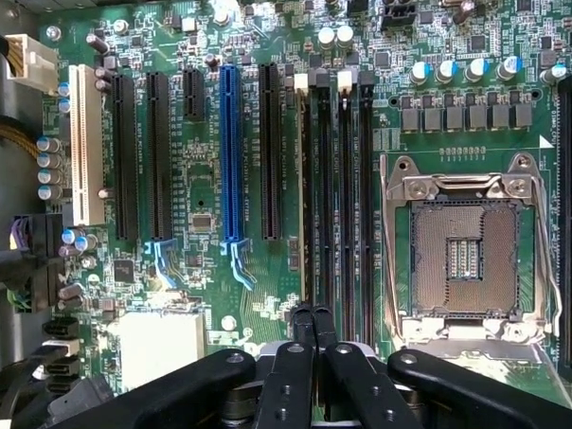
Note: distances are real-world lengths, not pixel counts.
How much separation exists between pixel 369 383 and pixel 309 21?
0.573 ft

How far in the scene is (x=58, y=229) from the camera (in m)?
0.209

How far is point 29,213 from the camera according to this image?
0.209 metres

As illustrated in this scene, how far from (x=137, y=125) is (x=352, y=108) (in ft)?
0.386

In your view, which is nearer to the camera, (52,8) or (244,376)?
(244,376)

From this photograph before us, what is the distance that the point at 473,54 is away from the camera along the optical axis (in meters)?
0.182

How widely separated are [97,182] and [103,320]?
8.0cm

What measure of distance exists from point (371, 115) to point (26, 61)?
0.585ft

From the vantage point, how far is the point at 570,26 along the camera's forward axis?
177 mm

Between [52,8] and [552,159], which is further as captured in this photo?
[52,8]

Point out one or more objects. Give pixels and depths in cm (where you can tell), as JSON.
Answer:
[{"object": "processor socket", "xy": [467, 258], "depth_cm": 18.5}, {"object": "ram", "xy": [303, 186]}, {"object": "motherboard", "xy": [264, 296], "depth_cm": 20.0}]

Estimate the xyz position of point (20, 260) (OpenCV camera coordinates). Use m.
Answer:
(-0.114, 0.020, 0.157)

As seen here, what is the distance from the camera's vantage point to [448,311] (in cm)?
18.5

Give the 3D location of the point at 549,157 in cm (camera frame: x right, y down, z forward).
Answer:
(12.7, -2.7, 17.9)

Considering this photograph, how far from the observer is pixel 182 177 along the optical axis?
0.670 ft

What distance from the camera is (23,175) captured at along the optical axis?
20.5cm

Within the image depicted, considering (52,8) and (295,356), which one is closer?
(295,356)

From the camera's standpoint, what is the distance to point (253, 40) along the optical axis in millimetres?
196
